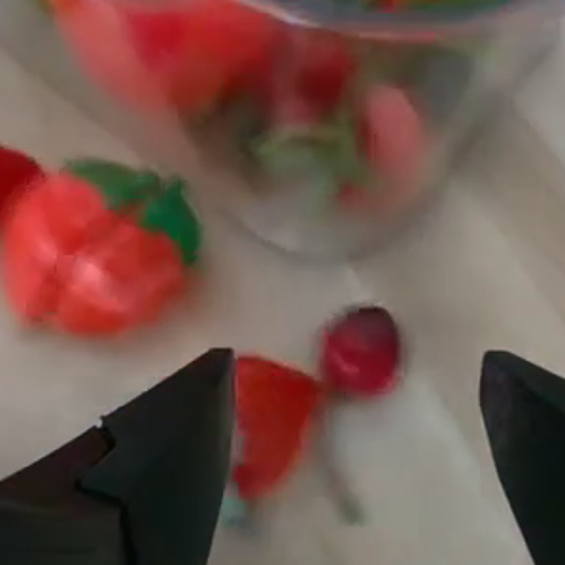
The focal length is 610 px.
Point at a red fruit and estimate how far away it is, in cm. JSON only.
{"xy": [359, 356], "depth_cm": 14.7}
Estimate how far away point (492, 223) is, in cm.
18.1
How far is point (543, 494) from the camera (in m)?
0.084
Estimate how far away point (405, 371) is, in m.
0.164
